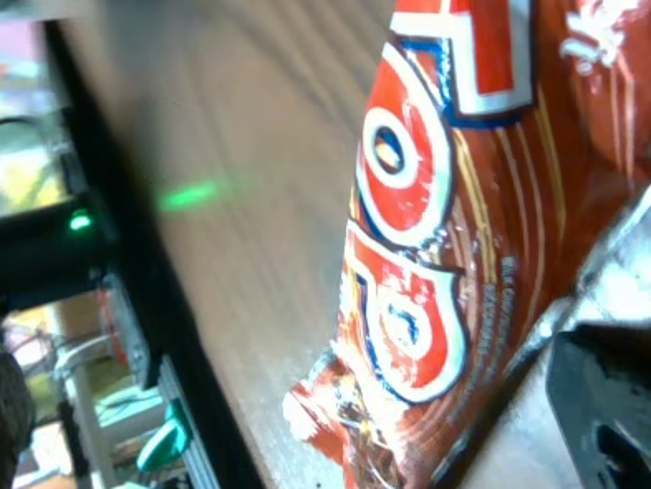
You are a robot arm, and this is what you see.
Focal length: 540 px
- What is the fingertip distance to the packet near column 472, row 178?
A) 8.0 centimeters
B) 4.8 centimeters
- B
